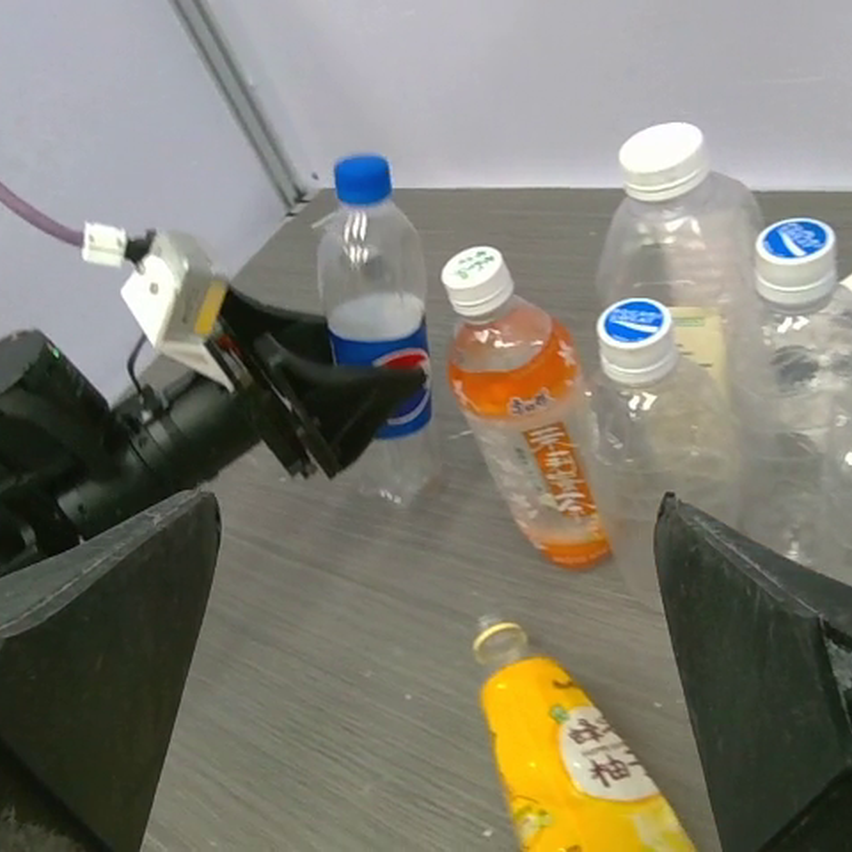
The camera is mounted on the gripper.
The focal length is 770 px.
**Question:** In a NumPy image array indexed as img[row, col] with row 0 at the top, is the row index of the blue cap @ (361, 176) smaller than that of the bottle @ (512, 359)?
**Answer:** yes

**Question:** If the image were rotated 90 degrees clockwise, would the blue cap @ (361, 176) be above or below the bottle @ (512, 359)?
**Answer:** above

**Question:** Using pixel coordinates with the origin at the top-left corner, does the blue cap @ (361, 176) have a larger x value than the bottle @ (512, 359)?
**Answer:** no

